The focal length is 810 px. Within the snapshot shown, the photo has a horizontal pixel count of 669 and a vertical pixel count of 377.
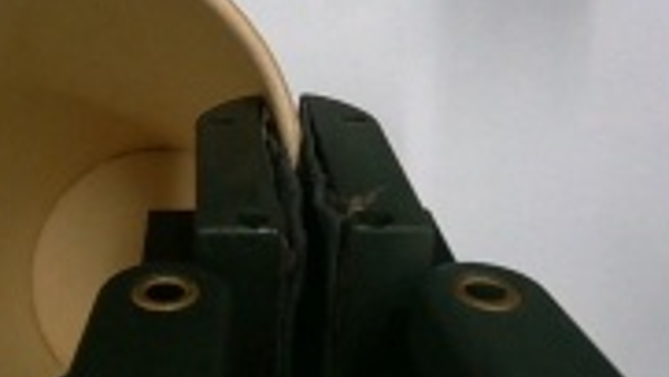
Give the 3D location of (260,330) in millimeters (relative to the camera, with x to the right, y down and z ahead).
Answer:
(-8, 14, 82)

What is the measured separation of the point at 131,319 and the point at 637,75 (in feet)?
1.28

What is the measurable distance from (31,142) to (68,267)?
35 mm

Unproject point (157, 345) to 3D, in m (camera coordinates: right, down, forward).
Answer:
(-0.015, 0.013, 0.066)

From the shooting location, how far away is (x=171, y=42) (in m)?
0.15

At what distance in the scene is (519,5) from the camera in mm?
426

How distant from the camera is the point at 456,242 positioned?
40.2 cm

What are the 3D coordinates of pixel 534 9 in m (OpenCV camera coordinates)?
(0.099, -0.092, 0.425)

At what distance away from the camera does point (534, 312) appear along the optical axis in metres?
0.08

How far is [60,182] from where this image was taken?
0.20 m

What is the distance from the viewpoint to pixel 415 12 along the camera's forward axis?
426 millimetres

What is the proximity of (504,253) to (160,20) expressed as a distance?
0.939 ft

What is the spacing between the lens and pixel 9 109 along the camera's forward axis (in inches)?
6.67

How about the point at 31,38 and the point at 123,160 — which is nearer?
the point at 31,38

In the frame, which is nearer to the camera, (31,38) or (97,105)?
(31,38)

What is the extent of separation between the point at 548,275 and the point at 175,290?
343 mm

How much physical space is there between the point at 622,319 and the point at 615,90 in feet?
0.36

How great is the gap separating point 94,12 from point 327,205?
0.280 ft

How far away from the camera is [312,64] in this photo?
423 millimetres

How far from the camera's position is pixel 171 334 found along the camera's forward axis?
67mm
